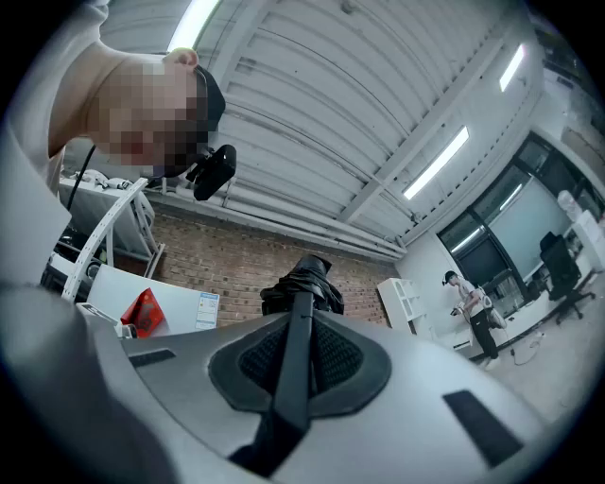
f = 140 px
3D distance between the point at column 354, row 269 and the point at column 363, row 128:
183 centimetres
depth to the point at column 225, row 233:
135 centimetres
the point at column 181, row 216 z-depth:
117 centimetres
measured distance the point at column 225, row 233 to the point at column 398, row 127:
220 centimetres
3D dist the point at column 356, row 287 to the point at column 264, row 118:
221 centimetres
